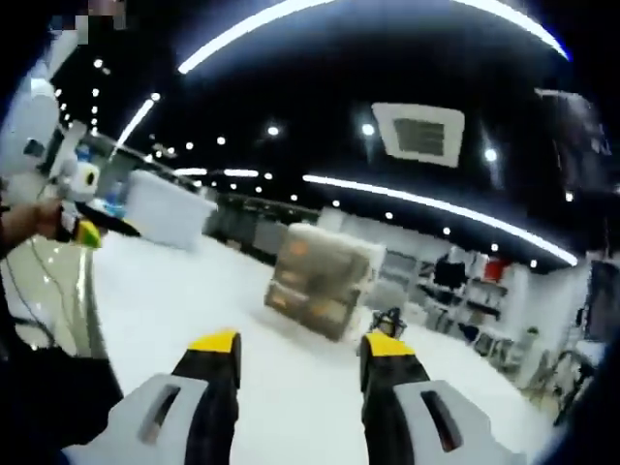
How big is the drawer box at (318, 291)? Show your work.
Real span ≈ 23.4 cm
Endpoints: (307, 326), (338, 232)
Apparent span = √((338 − 307)² + (326 − 232)²) = 99 px
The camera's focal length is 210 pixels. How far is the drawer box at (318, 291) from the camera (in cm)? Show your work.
Distance from the camera = focal length × real span / apparent span = 210 × 23.4 / 99 = 49.6 cm
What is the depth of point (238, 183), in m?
6.020
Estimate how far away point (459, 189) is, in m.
2.581
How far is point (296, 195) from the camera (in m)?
5.930
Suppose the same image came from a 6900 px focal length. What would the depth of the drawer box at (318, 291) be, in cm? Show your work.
Distance from the camera = focal length × real span / apparent span = 6900 × 23.4 / 99 = 1630.9 cm
